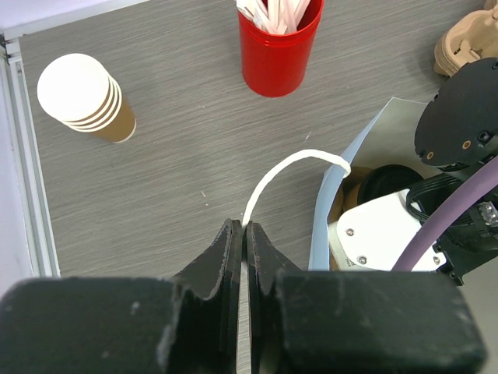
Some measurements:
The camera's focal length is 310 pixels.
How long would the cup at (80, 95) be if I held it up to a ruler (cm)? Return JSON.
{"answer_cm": 14.3}
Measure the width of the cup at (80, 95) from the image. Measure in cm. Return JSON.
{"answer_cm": 8.4}
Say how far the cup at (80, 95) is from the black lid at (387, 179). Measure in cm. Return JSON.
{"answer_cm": 37.9}
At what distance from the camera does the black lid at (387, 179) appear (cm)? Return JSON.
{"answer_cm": 34.3}
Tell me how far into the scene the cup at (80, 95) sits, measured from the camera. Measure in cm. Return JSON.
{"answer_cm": 37.1}
